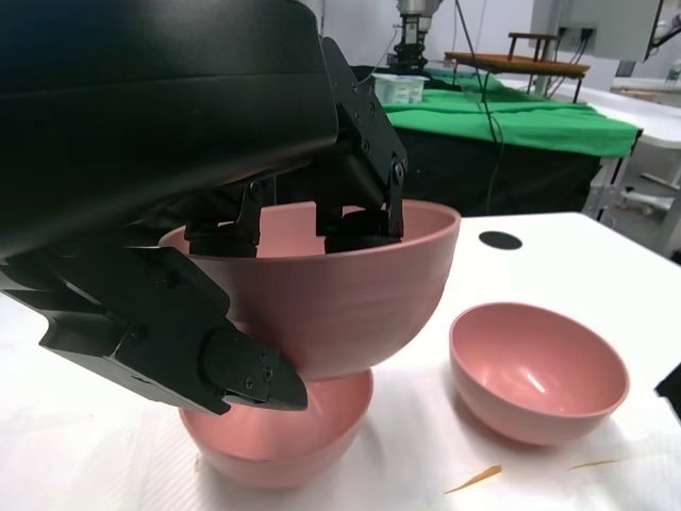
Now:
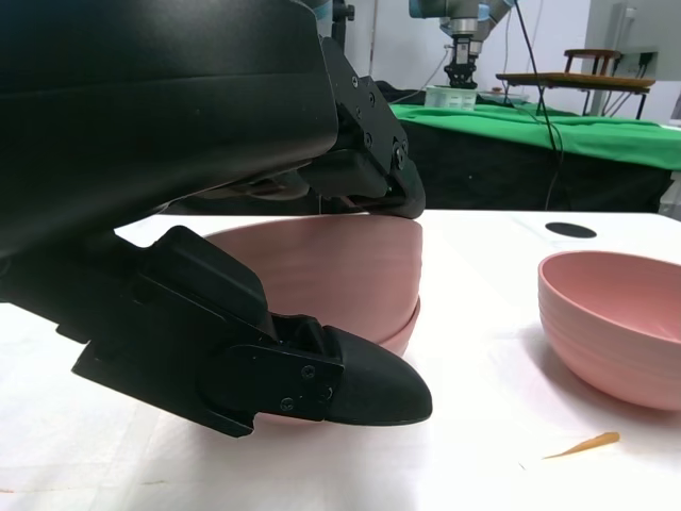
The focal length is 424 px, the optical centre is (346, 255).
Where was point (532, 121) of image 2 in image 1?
[476, 111]
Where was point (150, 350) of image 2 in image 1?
on the gripper
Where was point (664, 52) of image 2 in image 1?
[602, 30]
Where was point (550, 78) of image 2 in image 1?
[494, 64]
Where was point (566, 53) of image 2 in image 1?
[510, 36]
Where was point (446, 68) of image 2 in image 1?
[396, 48]
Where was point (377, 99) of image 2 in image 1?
on the gripper
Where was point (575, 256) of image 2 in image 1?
[485, 308]
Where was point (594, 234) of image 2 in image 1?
[520, 244]
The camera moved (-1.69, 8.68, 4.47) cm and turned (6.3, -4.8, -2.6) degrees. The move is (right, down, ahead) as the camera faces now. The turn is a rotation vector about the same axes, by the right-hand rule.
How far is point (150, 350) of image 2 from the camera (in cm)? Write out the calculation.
Same point in image 1: it moves with the camera, so can't triangulate
Depth: about 8.8 cm
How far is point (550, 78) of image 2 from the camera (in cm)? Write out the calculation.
Same point in image 1: (494, 64)
Lens distortion: small
Without the rotation = (494, 64) rotated by (-6.3, 4.8, 2.6) degrees = (535, 120)
Disparity in y = 120 - 78 = 42 px
Pixels from centre = 120 - 255 = -135 px
Depth = (focal length * move down - pixels from centre * move ahead) / disparity = (424 * 8.68 - (-135) * 4.47) / 42 = (3680.32 - (-603.45)) / 42 = 4283.77 / 42 = 102.0 cm
